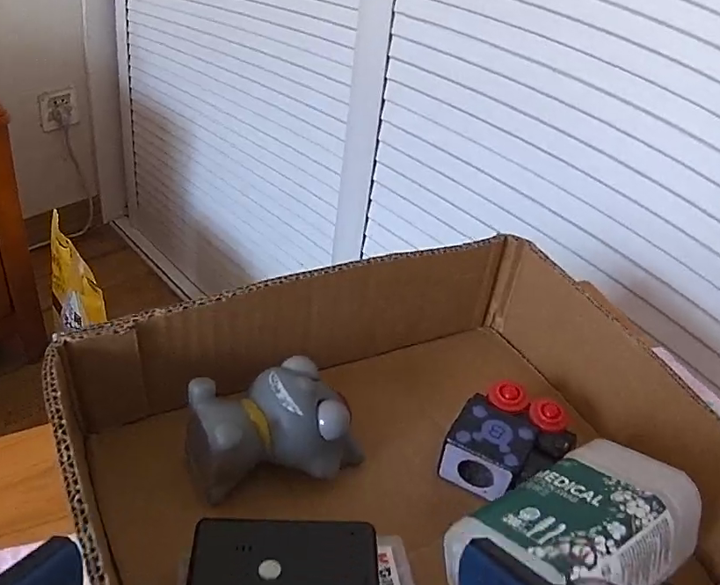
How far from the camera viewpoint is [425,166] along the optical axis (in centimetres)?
68.0

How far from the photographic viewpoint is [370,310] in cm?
33.1

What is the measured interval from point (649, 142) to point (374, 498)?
373 millimetres

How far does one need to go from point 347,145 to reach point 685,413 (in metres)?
0.562

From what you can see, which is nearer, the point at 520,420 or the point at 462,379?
the point at 520,420

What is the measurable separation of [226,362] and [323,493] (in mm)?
77

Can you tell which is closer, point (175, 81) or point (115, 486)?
point (115, 486)

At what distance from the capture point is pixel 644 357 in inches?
11.25

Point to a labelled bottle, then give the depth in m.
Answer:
[578,525], 0.205 m

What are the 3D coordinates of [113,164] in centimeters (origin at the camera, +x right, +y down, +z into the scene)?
(-53.6, -29.6, 137.0)

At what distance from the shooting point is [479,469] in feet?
0.887

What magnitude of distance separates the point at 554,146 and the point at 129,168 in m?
1.062

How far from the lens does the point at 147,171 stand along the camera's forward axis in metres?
1.310

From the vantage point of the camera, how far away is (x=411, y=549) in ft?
0.835

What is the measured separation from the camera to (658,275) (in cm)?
51.2

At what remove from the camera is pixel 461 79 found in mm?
606

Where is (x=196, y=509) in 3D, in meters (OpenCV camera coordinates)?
(-0.067, 0.090, 0.256)

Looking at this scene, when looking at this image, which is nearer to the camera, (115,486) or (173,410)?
(115,486)
